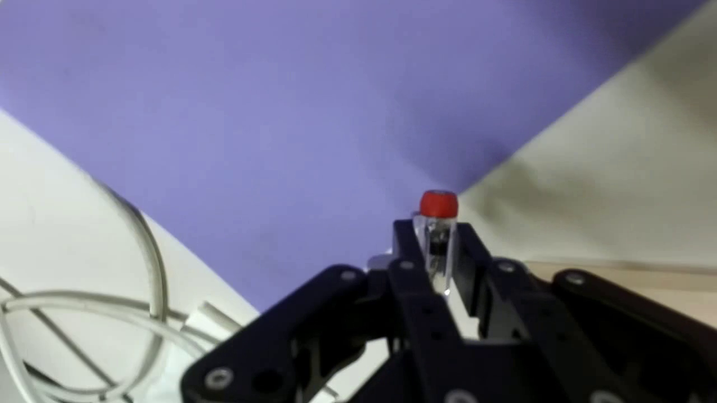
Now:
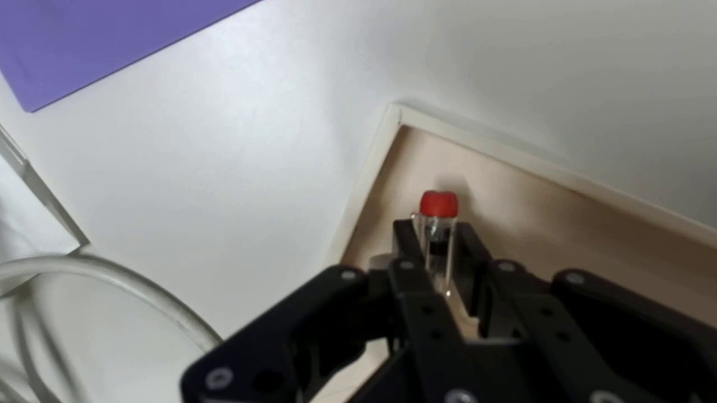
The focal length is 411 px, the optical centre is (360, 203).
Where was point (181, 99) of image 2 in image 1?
hidden
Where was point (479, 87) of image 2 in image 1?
[586, 236]
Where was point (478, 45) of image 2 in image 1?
[576, 212]
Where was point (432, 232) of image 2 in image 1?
moved
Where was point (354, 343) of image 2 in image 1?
on the gripper
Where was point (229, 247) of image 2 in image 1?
hidden
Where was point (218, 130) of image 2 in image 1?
hidden
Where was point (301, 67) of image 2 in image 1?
hidden
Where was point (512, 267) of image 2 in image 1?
on the gripper
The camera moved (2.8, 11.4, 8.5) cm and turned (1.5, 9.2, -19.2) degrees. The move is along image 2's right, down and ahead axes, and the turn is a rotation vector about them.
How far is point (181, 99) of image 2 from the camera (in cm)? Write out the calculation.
In image 1: hidden, so can't triangulate
Estimated depth ≈ 19.3 cm
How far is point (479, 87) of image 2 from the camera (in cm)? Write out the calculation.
In image 1: (586, 236)
Lens distortion: small
Corrected for the turn = (586, 236) rotated by (-1.5, -9.2, 19.2) degrees = (485, 302)
Shift in y = 302 - 87 = 215 px
Pixels from centre = 302 - 203 = 99 px
Depth = (focal length × move down - pixels from centre × move ahead) / shift = (411 × 11.4 - 99 × 8.5) / 215 = (4685.4 - 841.5) / 215 = 3843.9 / 215 = 17.9 cm
